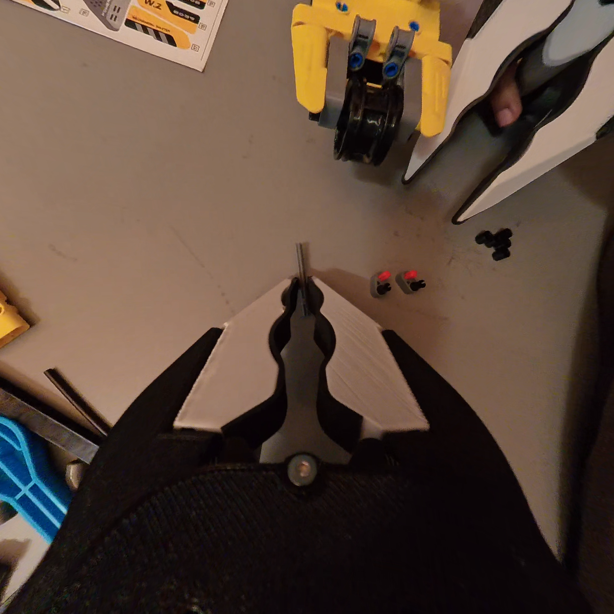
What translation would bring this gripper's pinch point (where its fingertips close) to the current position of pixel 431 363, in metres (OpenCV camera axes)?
(0.081, 0.051, 0.016)

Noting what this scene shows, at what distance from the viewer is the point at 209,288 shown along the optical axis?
14.8 cm

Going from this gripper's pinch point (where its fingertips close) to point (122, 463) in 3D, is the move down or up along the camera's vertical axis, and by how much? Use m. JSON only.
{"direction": "down", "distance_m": 0.049}

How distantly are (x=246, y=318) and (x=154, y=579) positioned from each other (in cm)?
7.3

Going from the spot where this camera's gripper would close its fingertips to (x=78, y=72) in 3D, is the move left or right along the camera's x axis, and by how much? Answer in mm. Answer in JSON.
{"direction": "left", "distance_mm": 134}

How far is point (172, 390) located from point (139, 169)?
0.469 ft

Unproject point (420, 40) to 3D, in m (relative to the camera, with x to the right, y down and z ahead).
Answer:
(0.048, -0.114, 0.110)

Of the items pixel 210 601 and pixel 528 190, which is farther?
pixel 528 190

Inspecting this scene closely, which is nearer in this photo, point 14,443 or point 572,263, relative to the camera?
point 14,443

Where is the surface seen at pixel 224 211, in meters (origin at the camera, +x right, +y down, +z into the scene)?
(-0.050, -0.058, 0.157)

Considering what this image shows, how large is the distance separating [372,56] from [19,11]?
0.685 ft

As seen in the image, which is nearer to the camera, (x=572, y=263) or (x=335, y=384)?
(x=335, y=384)

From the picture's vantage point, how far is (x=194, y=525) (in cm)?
4.5

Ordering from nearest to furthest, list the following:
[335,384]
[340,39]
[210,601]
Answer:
[210,601] < [335,384] < [340,39]

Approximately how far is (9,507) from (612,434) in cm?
32.6

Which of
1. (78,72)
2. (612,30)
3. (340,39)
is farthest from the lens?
(78,72)

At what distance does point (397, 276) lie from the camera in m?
0.171

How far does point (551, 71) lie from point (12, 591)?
0.375m

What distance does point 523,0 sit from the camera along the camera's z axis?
0.382 ft

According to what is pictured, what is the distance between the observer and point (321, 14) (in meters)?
0.104

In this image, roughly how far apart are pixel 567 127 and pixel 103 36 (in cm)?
26.5

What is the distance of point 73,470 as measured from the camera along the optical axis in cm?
11.5

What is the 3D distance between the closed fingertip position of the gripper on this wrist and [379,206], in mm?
80

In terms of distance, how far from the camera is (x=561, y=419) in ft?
0.596

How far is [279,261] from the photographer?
0.159m

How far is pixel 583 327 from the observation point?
199 mm

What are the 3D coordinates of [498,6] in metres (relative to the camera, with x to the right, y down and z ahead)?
(0.088, -0.138, 0.119)
